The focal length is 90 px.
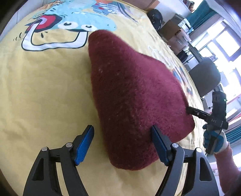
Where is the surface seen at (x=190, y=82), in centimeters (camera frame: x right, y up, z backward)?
(51.1, 13.7, -52.9)

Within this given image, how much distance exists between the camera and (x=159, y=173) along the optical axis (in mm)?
162

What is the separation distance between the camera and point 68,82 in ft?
0.51

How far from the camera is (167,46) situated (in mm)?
687

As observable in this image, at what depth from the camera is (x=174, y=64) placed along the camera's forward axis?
1.595ft

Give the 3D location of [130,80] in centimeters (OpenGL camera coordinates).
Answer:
(1.4, 2.9, -12.5)

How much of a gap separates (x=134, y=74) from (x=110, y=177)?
0.580 ft

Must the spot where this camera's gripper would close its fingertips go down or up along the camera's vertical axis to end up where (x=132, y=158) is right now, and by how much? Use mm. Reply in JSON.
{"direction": "down", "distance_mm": 39}

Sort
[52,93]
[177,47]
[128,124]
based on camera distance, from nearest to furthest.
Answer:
[128,124] < [52,93] < [177,47]

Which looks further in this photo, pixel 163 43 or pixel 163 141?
pixel 163 43

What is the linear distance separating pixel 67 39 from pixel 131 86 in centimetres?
24.7

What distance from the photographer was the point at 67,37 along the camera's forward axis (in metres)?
0.20

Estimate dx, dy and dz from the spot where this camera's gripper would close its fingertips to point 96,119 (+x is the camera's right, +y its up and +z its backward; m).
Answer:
(-0.043, 0.004, -0.023)

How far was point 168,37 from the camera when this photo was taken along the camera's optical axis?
128.2cm

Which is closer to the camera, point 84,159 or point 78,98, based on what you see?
point 84,159

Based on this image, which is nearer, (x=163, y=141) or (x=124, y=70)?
(x=163, y=141)

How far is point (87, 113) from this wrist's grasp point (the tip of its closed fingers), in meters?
0.06

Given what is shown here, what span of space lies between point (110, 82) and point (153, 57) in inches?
12.86

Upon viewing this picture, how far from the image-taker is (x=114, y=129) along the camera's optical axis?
115 mm

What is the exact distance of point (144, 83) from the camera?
0.463 feet

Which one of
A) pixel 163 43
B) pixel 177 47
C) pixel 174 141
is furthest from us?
pixel 177 47

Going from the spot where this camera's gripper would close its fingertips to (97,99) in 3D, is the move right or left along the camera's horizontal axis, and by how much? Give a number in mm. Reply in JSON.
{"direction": "left", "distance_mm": 36}

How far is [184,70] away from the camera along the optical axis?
1.915 feet

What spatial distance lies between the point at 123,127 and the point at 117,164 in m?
0.06

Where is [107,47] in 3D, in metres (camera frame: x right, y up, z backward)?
(-0.023, 0.091, -0.135)

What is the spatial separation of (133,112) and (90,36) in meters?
0.17
